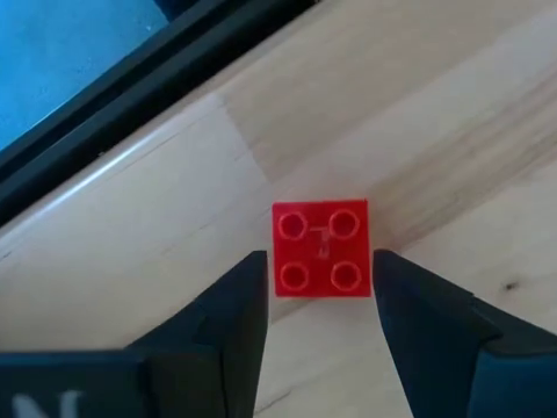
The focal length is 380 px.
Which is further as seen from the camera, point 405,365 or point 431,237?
point 431,237

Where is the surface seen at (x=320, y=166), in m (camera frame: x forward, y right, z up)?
(0.150, 0.017, 0.017)

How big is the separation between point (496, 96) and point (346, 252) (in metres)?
0.084

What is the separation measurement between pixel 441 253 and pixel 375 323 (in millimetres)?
37

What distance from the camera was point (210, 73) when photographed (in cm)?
16.3

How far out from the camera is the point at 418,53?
142mm

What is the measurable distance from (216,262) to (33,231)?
9.4 centimetres

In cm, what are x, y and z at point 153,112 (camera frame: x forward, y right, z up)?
(16.7, -5.5, 4.3)

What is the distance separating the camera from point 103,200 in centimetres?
17.2

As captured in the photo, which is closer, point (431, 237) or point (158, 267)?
point (431, 237)

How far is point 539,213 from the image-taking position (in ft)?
0.431

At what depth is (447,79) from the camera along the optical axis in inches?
5.49

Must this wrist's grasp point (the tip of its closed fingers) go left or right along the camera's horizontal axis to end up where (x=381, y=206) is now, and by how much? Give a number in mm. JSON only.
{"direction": "right", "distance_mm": 26}

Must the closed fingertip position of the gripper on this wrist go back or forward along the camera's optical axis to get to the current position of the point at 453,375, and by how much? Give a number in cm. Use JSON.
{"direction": "back", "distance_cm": 4.1}

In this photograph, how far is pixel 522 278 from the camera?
13.2cm

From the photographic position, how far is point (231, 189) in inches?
6.23

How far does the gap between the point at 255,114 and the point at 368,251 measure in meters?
0.077

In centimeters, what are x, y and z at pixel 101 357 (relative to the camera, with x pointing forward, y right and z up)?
(3.5, -1.6, -1.4)

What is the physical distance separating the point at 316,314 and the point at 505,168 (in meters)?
0.090

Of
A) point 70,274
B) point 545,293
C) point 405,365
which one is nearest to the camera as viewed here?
point 405,365

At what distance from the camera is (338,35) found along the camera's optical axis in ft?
0.491

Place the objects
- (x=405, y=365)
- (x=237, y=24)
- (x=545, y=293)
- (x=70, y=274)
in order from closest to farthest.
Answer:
(x=405, y=365)
(x=545, y=293)
(x=237, y=24)
(x=70, y=274)

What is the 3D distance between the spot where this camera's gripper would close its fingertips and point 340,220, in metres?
0.017

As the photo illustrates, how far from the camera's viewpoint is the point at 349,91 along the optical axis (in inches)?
5.82

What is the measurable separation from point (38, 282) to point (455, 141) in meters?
0.194

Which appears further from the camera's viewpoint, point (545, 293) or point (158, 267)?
point (158, 267)

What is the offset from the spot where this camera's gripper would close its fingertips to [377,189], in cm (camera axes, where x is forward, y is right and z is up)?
(3.6, 2.5, 2.5)
